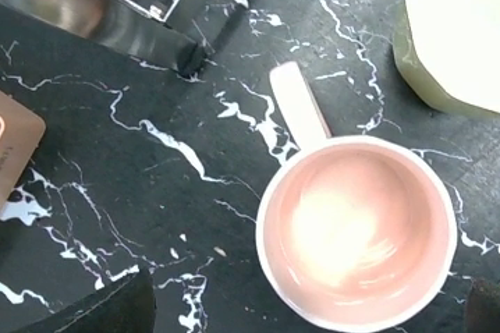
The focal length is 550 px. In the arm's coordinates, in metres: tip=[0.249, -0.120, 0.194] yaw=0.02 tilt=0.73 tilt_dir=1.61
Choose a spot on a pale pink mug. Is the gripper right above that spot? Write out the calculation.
Pale pink mug: pixel (358, 234)
Spot straight below the gripper: (318, 209)
Gap right in the image ≈ 0.024 m
Gap up in the image ≈ -0.014 m
Image right, in the arm's axes = (cos(yaw), sin(yaw)) = (cos(0.02), sin(0.02)) = (1.000, 0.020)
Image up, in the arm's axes = (-sin(yaw), cos(yaw)) = (-0.020, 1.000)
Move = gap right × image right + gap up × image up = 0.024 × (1.000, 0.020) + (-0.014) × (-0.020, 1.000) = (0.024, -0.014) m
Target = tip + move = (0.249, -0.120) + (0.024, -0.014) = (0.273, -0.134) m
Length of the move = √(0.024² + (-0.014)²) = 0.028 m
Lined up (within 0.02 m)? 0.028 ≥ 0.02, so no
